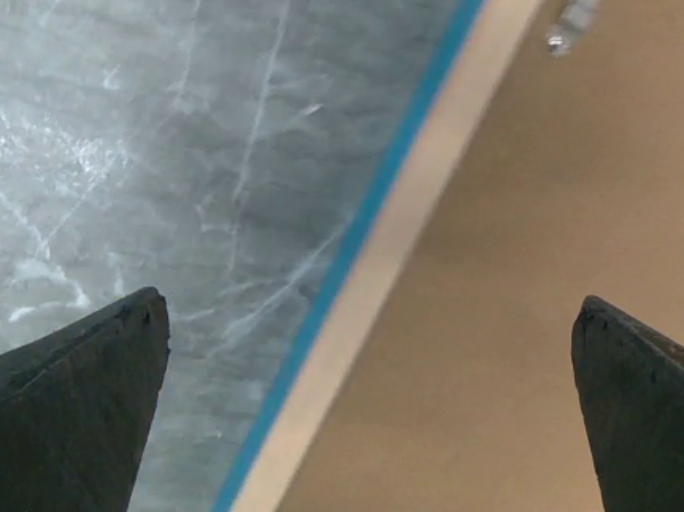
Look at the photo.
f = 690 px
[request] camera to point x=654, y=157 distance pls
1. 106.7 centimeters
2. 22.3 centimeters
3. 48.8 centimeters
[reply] 2. 22.3 centimeters
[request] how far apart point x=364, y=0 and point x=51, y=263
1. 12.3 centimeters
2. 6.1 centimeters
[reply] 1. 12.3 centimeters
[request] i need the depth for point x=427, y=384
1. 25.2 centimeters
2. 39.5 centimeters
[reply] 1. 25.2 centimeters
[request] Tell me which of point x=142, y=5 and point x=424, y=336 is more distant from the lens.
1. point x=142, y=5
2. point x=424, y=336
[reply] 2. point x=424, y=336
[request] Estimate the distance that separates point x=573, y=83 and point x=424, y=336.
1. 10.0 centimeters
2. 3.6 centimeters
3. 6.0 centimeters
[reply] 1. 10.0 centimeters
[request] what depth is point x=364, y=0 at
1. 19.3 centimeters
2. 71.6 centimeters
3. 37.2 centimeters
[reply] 1. 19.3 centimeters
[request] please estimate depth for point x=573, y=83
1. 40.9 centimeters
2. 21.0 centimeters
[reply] 2. 21.0 centimeters
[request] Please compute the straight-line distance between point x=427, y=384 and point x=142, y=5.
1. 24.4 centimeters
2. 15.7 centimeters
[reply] 2. 15.7 centimeters
